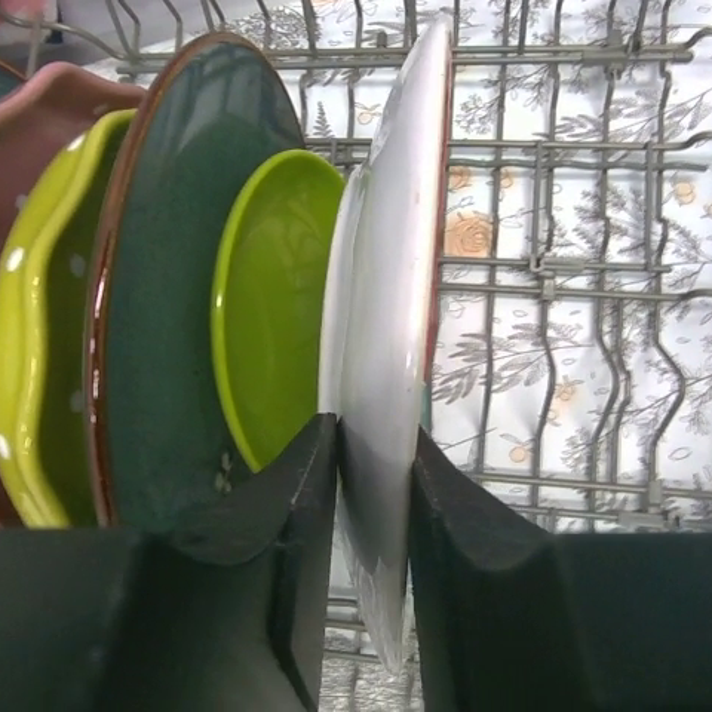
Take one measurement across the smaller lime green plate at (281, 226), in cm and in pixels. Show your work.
True size ≈ 12.1 cm
Edges: (249, 467), (288, 152)
Size in pixels = √((288 - 249)² + (467 - 152)²) = 317 px
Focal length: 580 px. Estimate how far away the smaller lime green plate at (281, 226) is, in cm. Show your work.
Distance = focal length · true size / size in pixels = 580 · 12.1 / 317 = 22.1 cm
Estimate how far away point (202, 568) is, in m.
0.04
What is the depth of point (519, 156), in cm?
33.1
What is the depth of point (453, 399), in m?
0.32
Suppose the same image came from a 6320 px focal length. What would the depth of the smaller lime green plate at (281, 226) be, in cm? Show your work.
Distance = focal length · true size / size in pixels = 6320 · 12.1 / 317 = 241.2 cm
